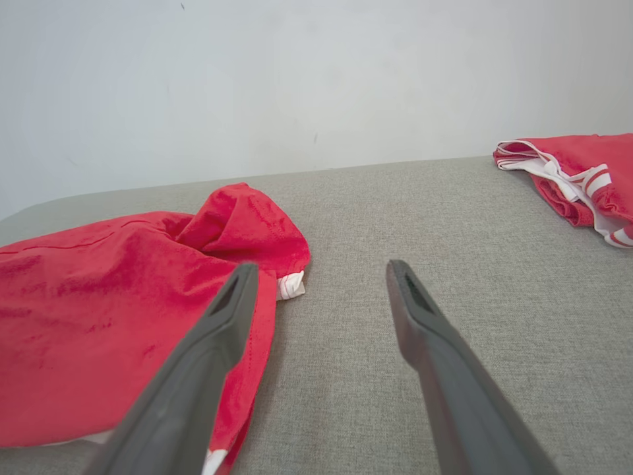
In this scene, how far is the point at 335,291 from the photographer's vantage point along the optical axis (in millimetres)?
235

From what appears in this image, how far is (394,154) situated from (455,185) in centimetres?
29.2

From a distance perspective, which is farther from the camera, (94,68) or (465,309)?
(94,68)

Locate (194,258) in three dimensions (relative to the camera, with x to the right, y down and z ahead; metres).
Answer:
(-0.087, 0.015, 0.236)

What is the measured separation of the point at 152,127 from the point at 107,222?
0.48 m

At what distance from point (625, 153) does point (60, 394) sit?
0.49 metres

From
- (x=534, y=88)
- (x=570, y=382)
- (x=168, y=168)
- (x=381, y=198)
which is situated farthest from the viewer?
(x=168, y=168)

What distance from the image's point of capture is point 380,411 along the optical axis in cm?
15.8

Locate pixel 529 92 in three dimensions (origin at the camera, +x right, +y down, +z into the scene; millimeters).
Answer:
(351, -239, 528)

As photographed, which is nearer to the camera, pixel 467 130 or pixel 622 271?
pixel 622 271

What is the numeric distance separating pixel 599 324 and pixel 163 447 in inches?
8.98

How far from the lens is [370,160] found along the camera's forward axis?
2.080 ft

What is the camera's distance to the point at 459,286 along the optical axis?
0.22m

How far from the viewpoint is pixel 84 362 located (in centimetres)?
20.9

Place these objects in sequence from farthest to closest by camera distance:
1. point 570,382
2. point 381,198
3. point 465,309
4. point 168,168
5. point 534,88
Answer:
point 168,168
point 534,88
point 381,198
point 465,309
point 570,382

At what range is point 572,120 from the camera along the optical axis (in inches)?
20.88

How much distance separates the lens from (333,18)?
54.0 centimetres

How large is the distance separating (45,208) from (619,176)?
77.4cm

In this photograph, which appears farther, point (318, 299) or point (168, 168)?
point (168, 168)

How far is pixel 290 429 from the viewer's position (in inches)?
6.29

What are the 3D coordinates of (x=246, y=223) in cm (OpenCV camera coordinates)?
(-5.6, -1.0, 26.6)

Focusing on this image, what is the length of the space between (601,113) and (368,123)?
1.271 ft

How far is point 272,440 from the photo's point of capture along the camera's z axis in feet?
0.52
